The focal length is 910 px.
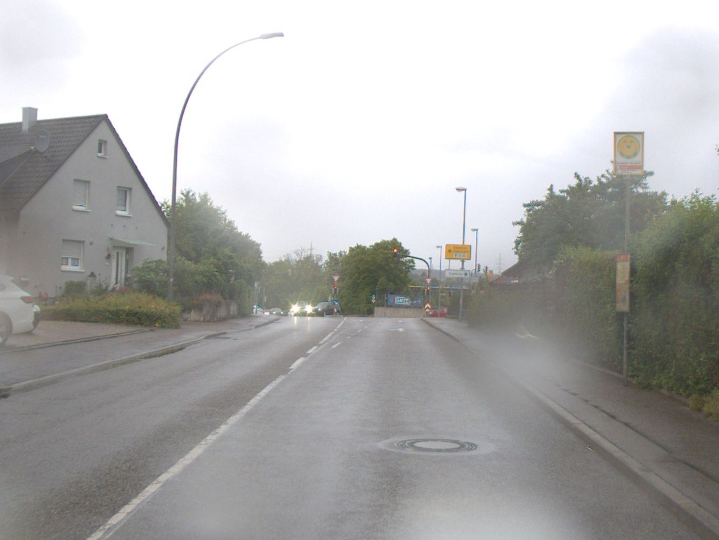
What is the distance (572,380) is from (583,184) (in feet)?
44.8

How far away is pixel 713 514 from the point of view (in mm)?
5807

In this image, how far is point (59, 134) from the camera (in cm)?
4357

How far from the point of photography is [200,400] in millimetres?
12306

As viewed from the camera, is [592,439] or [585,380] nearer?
[592,439]

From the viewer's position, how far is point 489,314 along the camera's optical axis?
33.1 metres

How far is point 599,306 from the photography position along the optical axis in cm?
1565

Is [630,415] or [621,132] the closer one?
[630,415]

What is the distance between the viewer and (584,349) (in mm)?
17607

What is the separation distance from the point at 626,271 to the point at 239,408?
607cm

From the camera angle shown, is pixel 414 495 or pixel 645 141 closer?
pixel 414 495

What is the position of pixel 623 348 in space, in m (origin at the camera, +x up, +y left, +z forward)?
(-1.19, -4.20, 14.29)

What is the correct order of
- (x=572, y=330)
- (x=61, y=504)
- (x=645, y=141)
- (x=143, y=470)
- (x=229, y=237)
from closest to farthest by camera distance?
(x=61, y=504), (x=143, y=470), (x=645, y=141), (x=572, y=330), (x=229, y=237)

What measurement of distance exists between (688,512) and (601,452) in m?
2.49

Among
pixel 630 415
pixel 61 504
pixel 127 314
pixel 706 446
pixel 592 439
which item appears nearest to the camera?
pixel 61 504

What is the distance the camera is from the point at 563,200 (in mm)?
25777

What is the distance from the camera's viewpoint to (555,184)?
82.3ft

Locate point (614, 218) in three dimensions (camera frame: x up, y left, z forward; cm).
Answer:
(136, -704, 2493)

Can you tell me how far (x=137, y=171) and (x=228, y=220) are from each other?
105 feet

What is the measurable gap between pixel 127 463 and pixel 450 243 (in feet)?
162

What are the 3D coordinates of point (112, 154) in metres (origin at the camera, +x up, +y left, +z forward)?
(5.11, 11.50, 43.42)

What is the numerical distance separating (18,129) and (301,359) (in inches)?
1246

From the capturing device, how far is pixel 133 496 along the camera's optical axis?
6791 millimetres
